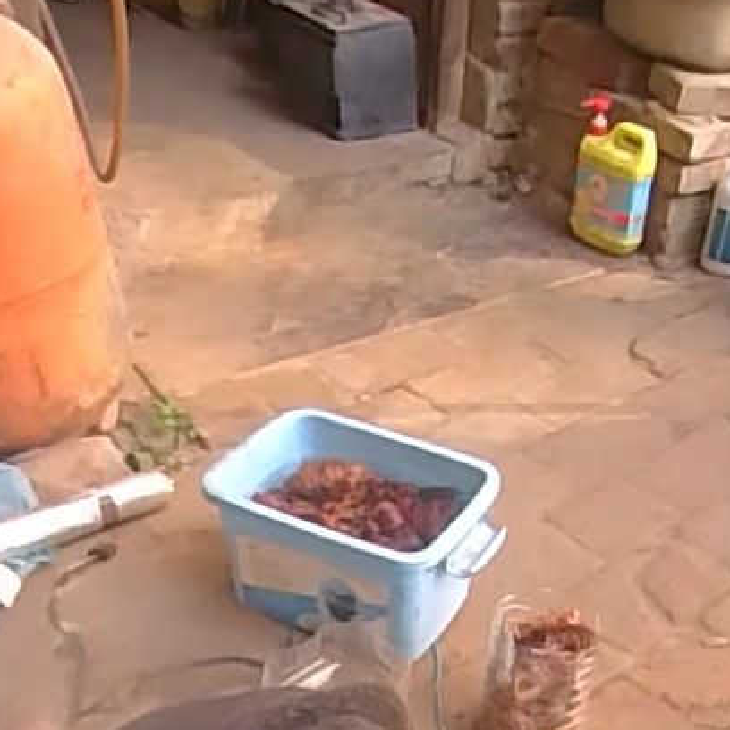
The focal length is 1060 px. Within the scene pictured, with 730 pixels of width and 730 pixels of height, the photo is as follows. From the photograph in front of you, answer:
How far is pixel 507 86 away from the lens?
205.8 centimetres

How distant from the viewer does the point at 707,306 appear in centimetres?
173.9

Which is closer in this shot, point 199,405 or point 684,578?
point 684,578

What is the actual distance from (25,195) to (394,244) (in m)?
0.812

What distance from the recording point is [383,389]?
1531mm

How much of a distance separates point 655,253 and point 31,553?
119.1cm

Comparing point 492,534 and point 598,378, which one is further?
point 598,378

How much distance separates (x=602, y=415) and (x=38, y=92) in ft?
2.618

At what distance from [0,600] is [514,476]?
61.4 cm

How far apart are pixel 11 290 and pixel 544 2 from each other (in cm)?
118.6

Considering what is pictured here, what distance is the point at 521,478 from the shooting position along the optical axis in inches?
52.16

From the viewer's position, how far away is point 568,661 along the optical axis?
2.889 feet

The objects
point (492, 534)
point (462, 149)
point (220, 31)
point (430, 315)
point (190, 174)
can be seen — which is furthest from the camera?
point (220, 31)

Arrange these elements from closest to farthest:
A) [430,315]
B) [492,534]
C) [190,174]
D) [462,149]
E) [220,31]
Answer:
[492,534]
[430,315]
[190,174]
[462,149]
[220,31]

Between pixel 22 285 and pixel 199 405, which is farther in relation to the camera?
pixel 199 405

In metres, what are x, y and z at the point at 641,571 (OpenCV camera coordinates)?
(0.313, 0.232, 1.159)

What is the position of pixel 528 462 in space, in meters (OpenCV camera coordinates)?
(0.212, 0.126, 1.356)

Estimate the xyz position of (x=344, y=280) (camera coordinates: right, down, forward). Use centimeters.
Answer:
(-3.1, -13.8, 183.3)

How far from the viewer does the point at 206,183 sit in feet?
6.196

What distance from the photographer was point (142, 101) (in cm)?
233.6

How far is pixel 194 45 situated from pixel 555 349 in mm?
1388

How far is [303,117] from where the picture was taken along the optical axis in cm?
214.8

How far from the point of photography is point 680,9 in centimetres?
174.4
